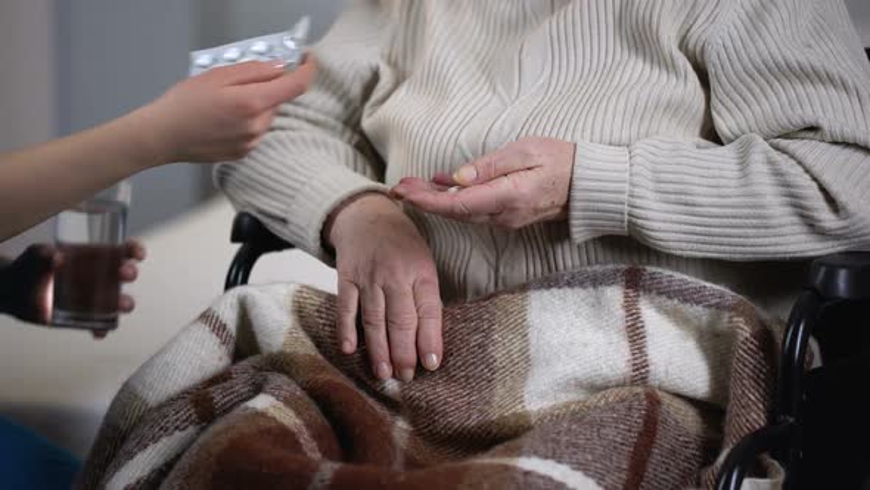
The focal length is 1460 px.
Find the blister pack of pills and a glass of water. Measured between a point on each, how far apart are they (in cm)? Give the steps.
Blister pack of pills: pixel (255, 50), depth ~ 126.4 cm
Glass of water: pixel (92, 260), depth ~ 133.5 cm
Offset in the image plane ~ 24.2 cm
Depth offset = 133.5 - 126.4 = 7.1 cm
Distance = sqrt(offset in the image plane**2 + depth offset**2) = sqrt(24.2**2 + 7.1**2) = 25.2 cm
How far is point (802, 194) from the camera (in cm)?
118.8
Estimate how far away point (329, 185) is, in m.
1.369
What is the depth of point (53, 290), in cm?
134.4
